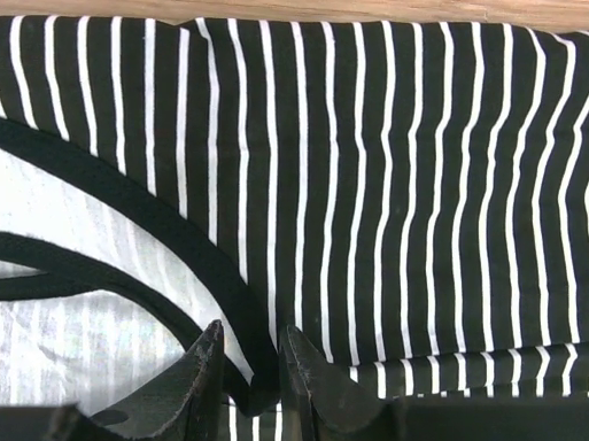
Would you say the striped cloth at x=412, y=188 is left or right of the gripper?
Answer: It's right for the striped cloth at x=412, y=188.
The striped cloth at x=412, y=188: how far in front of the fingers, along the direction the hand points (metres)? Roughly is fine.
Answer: 0.05m from the fingertips.
